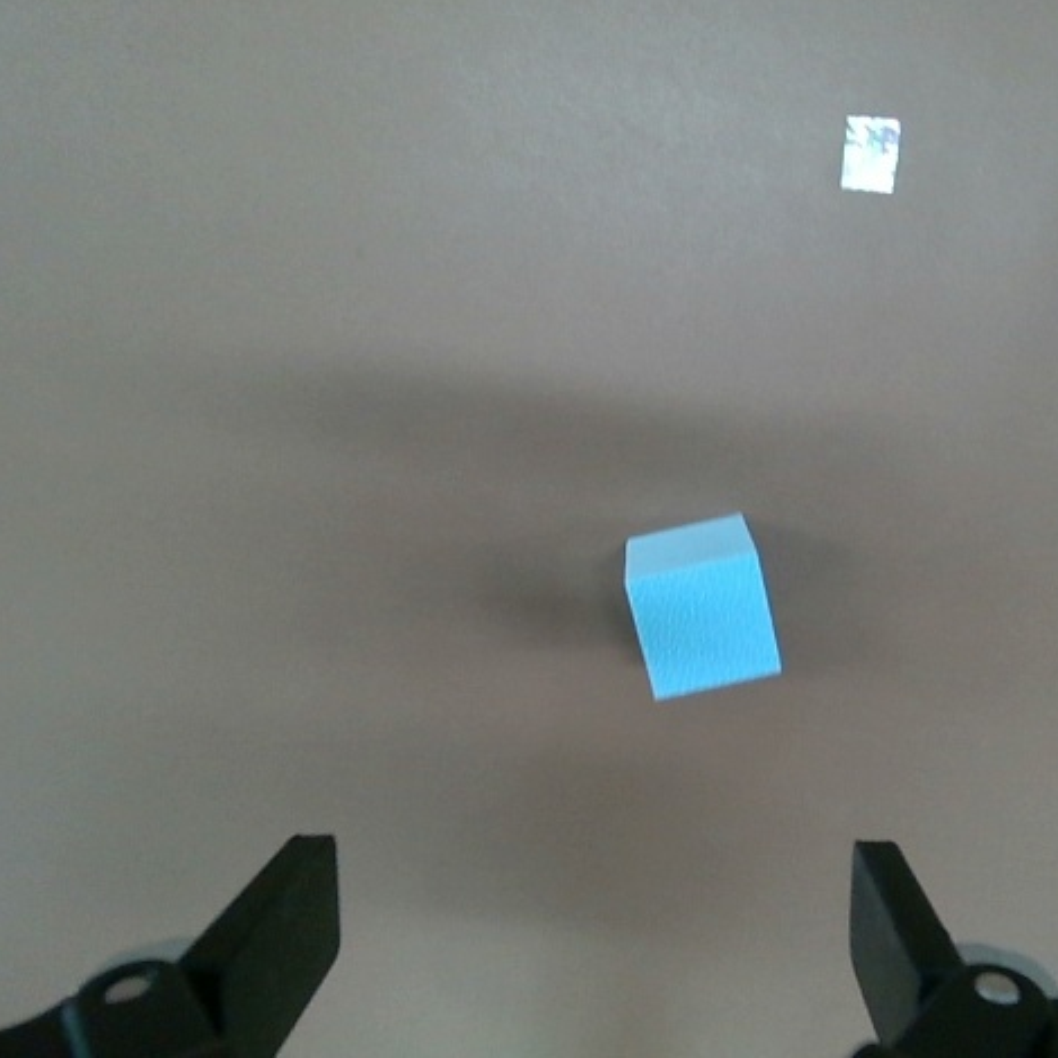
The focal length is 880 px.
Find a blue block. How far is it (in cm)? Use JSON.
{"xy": [694, 575], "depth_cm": 38.5}
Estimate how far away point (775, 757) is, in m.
0.48
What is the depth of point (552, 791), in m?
0.48
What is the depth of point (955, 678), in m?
0.47
